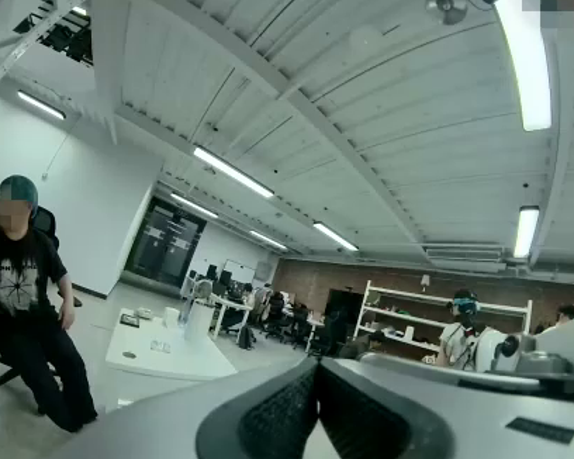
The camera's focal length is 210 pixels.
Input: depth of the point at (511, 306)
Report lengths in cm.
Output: 225 centimetres
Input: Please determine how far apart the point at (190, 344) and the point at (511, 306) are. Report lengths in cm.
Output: 450 centimetres
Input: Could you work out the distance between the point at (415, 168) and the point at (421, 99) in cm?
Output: 86 centimetres
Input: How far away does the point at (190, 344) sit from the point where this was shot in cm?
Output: 108 centimetres
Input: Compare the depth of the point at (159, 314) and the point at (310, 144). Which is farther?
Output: the point at (159, 314)
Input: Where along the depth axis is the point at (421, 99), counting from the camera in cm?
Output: 135 centimetres
